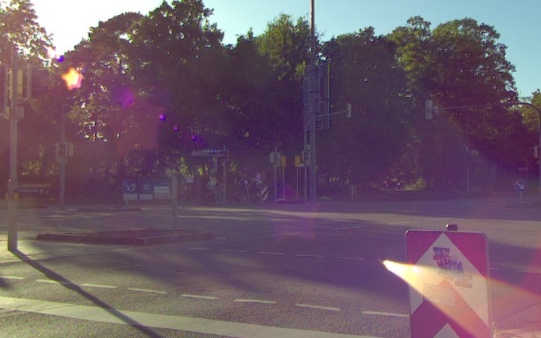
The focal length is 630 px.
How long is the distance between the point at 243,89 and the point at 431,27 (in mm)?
30560

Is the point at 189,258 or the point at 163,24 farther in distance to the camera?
the point at 163,24

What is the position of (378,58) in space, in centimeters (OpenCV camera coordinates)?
(1071, -1070, 6376)

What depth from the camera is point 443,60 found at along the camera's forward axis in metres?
75.1

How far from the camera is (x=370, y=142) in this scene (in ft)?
215

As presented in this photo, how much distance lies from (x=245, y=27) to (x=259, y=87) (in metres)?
6.58

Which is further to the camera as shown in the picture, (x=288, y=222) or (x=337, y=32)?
(x=337, y=32)

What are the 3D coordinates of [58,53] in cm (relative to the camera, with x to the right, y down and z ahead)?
(-2160, -1122, 6253)

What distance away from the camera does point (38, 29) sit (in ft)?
165

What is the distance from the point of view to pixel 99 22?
72631mm

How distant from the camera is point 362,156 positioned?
64.5 m

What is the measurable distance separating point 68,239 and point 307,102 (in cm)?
3083

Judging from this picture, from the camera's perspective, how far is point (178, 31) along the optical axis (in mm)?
64445

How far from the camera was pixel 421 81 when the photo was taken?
241 ft

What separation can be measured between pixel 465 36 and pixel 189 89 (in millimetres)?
37360

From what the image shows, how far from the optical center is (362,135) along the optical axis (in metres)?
66.1

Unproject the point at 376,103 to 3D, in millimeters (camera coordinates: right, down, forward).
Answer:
(10433, -6308, 63265)

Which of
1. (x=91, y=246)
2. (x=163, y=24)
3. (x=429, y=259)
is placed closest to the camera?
(x=429, y=259)

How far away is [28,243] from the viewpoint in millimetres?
11432

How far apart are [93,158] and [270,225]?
34.2 metres

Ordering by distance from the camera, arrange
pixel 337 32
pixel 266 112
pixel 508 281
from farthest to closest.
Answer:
pixel 337 32
pixel 266 112
pixel 508 281

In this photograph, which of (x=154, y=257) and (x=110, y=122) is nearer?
(x=154, y=257)

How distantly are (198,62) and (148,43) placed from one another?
6.55 metres
